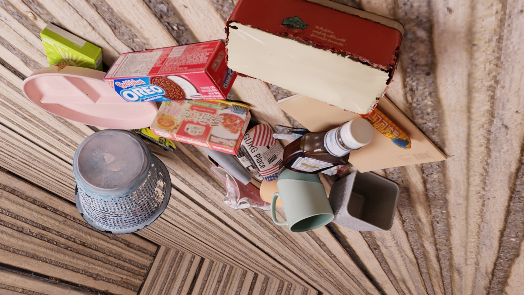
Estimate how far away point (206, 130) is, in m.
0.607
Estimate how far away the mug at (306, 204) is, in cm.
70.1
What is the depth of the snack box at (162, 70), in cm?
53.3
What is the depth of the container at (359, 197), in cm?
69.9
